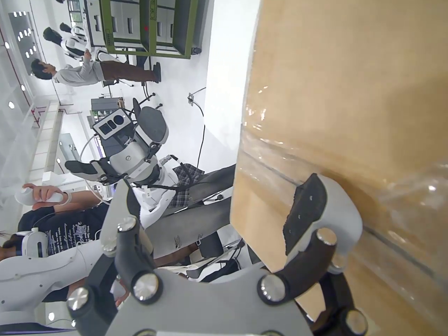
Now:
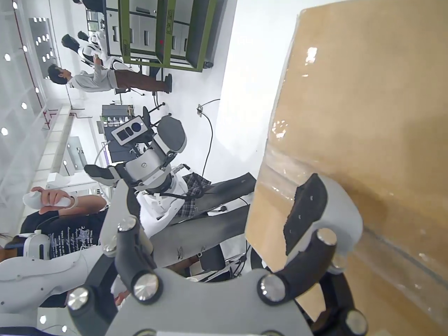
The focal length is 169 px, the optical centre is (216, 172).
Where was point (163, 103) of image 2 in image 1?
[153, 94]
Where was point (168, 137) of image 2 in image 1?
[149, 129]
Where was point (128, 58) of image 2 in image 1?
[112, 48]
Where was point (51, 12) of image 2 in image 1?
[31, 5]
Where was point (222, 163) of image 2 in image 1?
[217, 152]
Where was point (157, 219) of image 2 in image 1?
[149, 211]
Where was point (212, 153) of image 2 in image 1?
[205, 142]
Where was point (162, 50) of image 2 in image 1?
[148, 37]
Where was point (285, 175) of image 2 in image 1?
[261, 160]
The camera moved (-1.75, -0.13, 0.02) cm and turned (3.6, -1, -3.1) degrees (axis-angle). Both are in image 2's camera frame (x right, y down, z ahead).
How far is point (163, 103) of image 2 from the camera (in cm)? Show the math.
Same point in image 1: (153, 94)
Lens distortion: small
With the camera's turn undone = (153, 94) rotated by (-3.6, 1, 3.1) degrees = (162, 104)
Disparity in x = 162 − 163 = -1 px, too small to triangulate
Estimated depth ≈ 301.9 cm
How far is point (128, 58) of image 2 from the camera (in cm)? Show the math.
Same point in image 1: (112, 48)
Lens distortion: too large to triangulate
Estimated depth ≈ 129.6 cm
